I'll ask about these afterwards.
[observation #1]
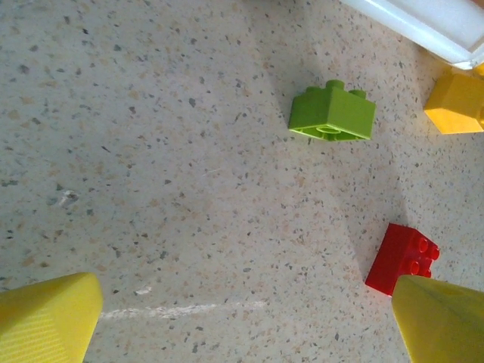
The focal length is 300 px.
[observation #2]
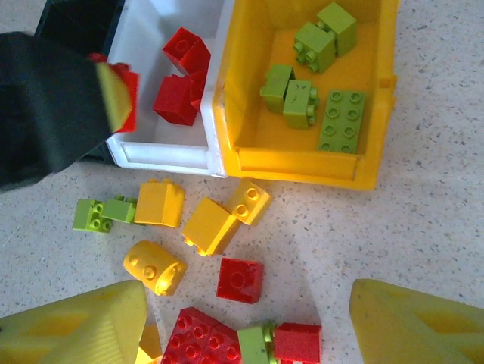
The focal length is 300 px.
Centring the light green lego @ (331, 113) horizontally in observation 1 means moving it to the left.
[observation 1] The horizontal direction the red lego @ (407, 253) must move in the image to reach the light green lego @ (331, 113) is left.
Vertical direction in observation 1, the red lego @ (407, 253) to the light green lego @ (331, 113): up.
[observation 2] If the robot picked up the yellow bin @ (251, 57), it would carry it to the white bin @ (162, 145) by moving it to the left in the frame.
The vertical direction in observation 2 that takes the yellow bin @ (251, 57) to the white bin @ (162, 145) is down.
